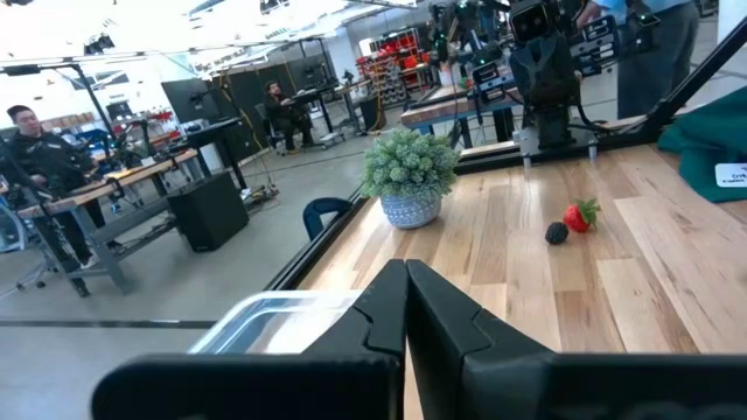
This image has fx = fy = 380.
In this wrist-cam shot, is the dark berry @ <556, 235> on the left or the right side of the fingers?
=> Going by the photo, right.
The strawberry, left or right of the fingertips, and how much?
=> 222 mm right, approximately.
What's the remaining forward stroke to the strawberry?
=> It's 308 mm.
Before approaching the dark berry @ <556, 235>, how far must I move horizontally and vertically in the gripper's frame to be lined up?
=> The gripper should go 192 mm right and 113 mm down.
